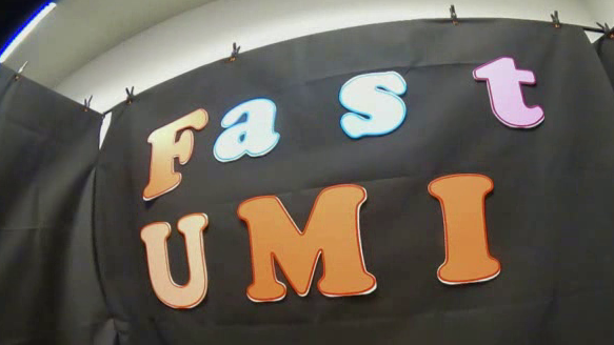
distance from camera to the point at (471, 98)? 92.4 centimetres
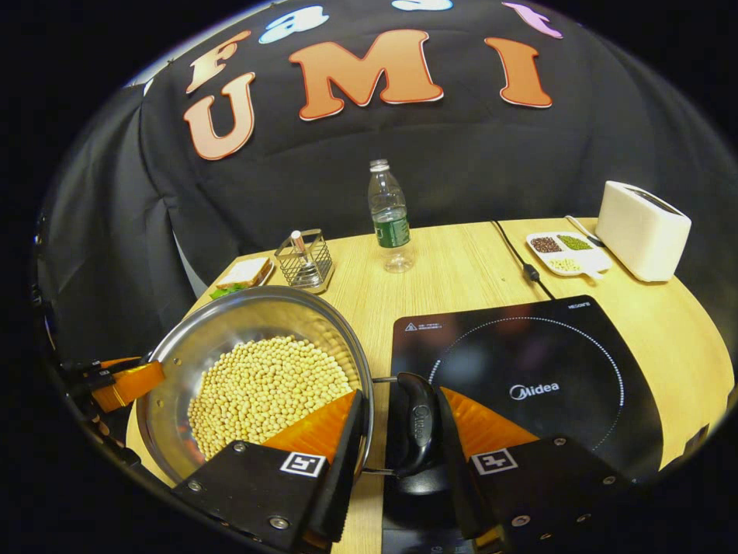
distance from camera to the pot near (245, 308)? 25.8 centimetres
